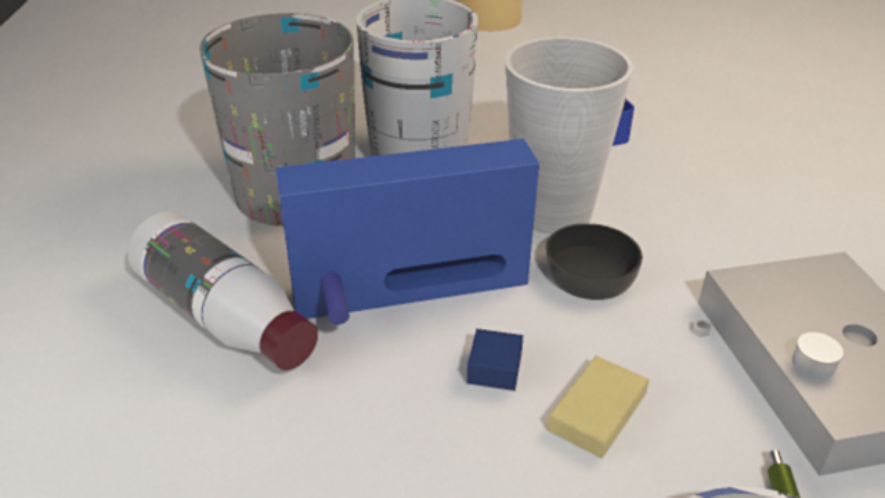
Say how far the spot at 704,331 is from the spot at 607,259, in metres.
0.083

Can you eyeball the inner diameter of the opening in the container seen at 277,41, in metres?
0.095

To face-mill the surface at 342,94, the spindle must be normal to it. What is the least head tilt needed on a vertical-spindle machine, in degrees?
88

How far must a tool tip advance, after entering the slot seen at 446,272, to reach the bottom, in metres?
0.018

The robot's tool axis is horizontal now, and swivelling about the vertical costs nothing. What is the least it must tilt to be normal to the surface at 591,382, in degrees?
90

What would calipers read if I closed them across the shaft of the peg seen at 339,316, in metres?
0.012

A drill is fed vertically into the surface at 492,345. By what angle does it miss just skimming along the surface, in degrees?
90

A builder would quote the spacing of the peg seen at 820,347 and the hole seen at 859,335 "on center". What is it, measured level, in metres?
0.039

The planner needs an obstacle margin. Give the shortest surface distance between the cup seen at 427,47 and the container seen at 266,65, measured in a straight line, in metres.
0.009

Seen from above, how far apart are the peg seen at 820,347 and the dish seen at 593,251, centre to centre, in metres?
0.145

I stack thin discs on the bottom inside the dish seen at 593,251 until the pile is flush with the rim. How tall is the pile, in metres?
0.015

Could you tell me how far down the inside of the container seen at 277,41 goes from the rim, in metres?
0.113

